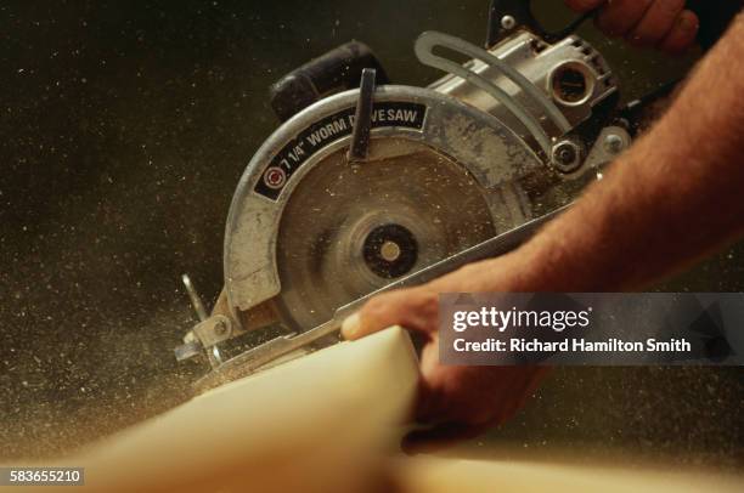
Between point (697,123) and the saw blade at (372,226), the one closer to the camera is point (697,123).
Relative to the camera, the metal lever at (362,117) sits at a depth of 0.837 metres.
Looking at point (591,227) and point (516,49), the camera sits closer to point (591,227).
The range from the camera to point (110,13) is 1.032 metres.
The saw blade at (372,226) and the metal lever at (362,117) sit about 0.072 metres from each other.
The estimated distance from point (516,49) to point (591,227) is 0.209 metres.
